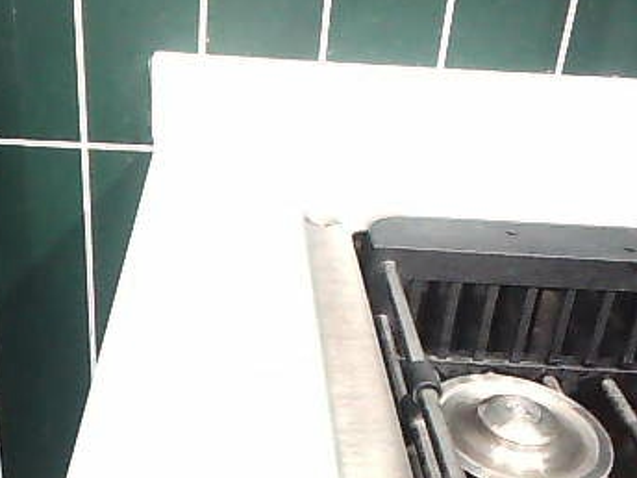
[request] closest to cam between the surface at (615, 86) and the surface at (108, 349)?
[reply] The surface at (108, 349) sits closer.
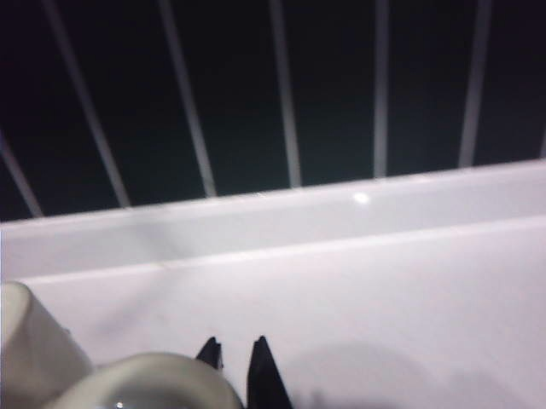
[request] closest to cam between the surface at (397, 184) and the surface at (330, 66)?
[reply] The surface at (330, 66) sits closer.
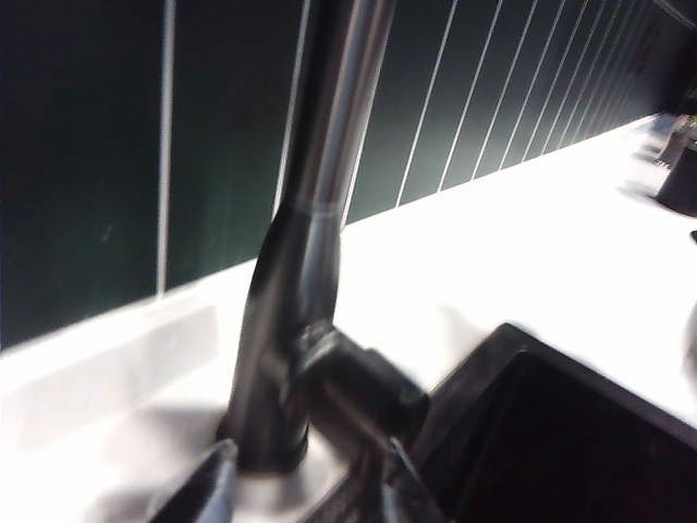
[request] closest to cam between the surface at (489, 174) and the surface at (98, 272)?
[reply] The surface at (98, 272) sits closer.
